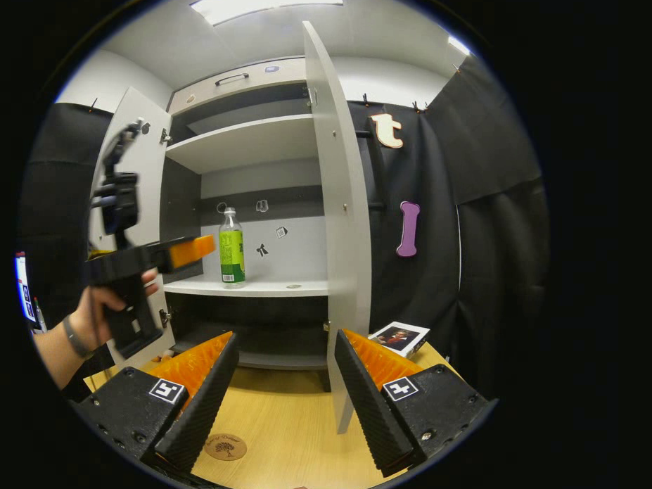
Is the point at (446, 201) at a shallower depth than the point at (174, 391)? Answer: No
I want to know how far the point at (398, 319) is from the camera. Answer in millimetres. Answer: Depth: 1028 mm.
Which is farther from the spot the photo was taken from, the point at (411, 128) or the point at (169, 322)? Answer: The point at (411, 128) is further.
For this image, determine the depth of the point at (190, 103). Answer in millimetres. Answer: About 465 mm from the camera.
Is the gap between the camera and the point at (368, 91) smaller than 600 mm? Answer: No
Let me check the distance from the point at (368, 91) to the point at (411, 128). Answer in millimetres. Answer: Estimated: 349 mm.
